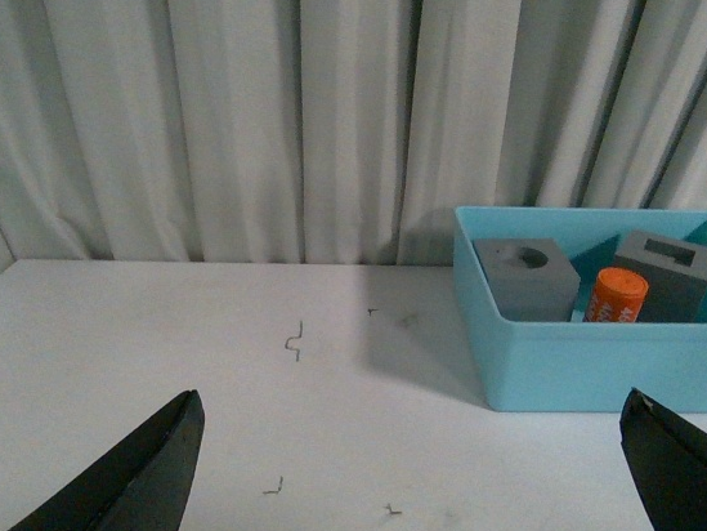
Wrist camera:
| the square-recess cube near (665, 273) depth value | 51.3 cm |
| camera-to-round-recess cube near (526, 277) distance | 49.4 cm |
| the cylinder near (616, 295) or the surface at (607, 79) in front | the cylinder near (616, 295) |
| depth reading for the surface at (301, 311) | 58.5 cm |
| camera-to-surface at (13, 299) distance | 59.9 cm |
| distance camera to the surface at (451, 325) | 56.5 cm |
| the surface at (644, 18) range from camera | 52.7 cm |
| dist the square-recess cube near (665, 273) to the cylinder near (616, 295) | 8.7 cm |
